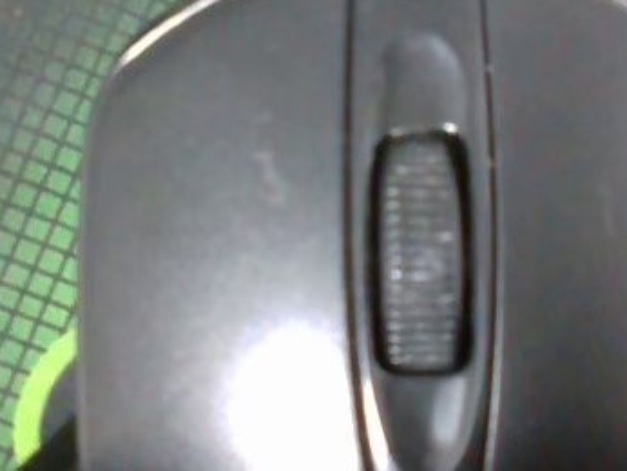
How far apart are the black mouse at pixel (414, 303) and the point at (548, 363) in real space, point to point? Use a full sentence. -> A string stretched from the black mouse at pixel (414, 303) to the point at (548, 363) would measure 1.1 centimeters.
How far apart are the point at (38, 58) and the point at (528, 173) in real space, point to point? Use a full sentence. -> A string stretched from the point at (38, 58) to the point at (528, 173) would measure 10.5 centimeters.
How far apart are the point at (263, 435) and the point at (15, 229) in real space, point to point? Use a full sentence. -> A string stretched from the point at (263, 435) to the point at (15, 229) would measure 9.4 centimeters.
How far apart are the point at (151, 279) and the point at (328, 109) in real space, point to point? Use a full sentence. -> A string stretched from the point at (151, 279) to the point at (328, 109) would measure 1.9 centimeters.
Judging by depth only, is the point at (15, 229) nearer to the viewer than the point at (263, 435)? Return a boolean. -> False
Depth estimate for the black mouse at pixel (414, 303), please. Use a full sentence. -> Relative to the camera, the black mouse at pixel (414, 303) sits at a depth of 8.0 centimeters.
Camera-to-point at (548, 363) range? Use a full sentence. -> In camera coordinates, the point at (548, 363) has a depth of 8.0 centimeters.
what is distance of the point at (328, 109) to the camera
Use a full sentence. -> The camera is separated from the point at (328, 109) by 8.3 centimeters.
